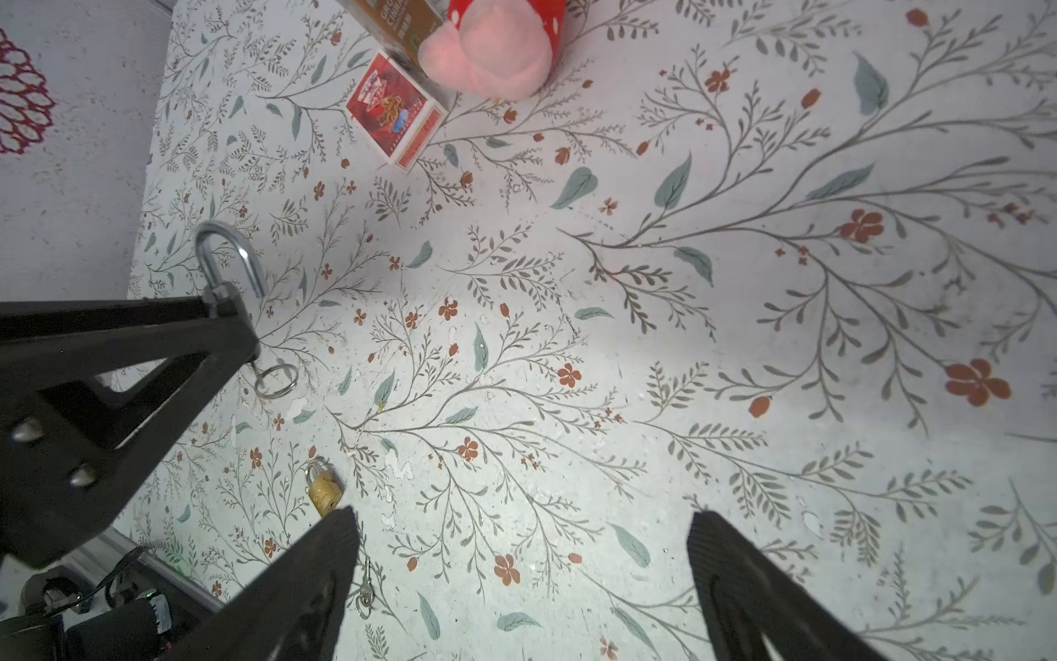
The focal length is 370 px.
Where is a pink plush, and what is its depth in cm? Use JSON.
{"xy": [490, 53], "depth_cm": 20.1}
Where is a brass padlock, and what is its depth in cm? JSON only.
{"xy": [325, 487], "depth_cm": 29.9}
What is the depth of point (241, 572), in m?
0.35
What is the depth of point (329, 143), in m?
0.36
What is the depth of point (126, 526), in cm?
45.0
